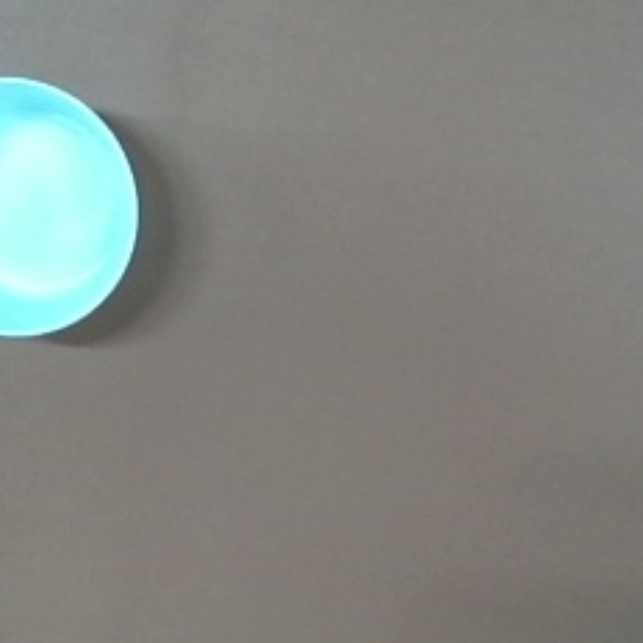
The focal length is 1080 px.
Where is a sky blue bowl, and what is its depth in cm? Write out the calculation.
Pixel: (9, 189)
Endpoints: (12, 78), (12, 336)
Apparent size = 336 - 78 = 258 px
Actual size ~ 12.1 cm
Distance from the camera = focal length * actual size / apparent size = 1080 * 12.1 / 258 = 50.7 cm
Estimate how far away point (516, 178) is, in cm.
52.5
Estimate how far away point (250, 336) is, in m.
0.55
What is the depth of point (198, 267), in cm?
54.1
